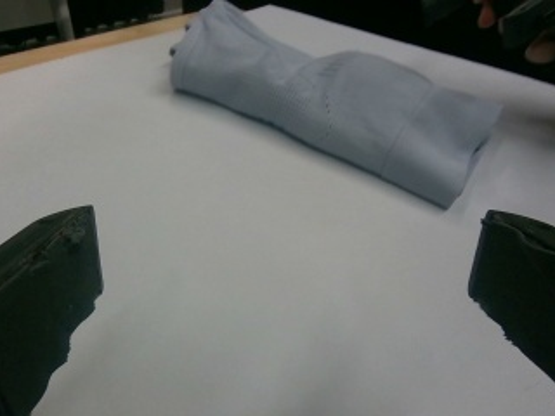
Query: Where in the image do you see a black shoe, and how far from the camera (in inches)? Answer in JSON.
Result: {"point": null, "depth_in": null}
